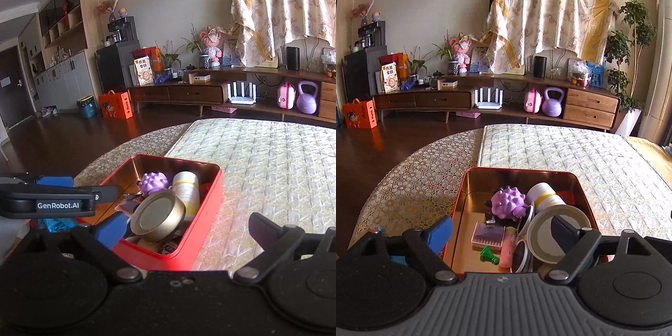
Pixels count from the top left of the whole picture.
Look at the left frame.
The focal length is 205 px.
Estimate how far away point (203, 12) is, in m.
1.60
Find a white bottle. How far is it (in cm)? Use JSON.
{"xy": [186, 189], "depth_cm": 30.5}
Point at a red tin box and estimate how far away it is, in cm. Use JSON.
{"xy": [206, 199], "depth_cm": 27.1}
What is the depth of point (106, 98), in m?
2.27
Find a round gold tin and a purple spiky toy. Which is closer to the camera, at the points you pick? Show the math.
Round gold tin: pixel (158, 218), depth: about 24.2 cm
Purple spiky toy: pixel (154, 183), depth: about 33.3 cm
Comparison: 24.2 < 33.3
Closer: round gold tin
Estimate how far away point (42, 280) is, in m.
0.04
